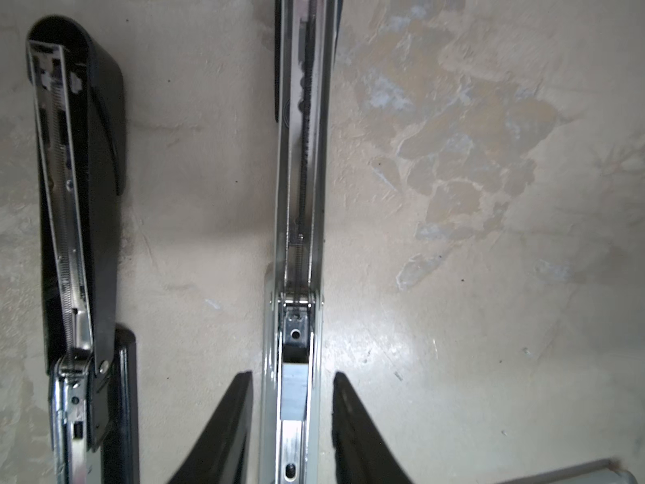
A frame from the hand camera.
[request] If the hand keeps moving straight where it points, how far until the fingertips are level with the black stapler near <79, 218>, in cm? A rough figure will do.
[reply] 5
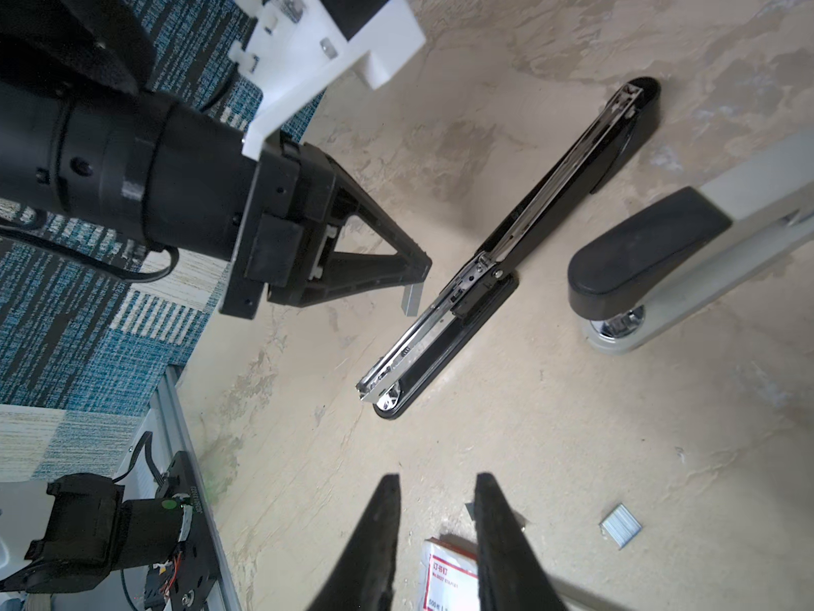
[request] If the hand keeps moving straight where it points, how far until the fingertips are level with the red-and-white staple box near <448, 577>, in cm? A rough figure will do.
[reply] 5
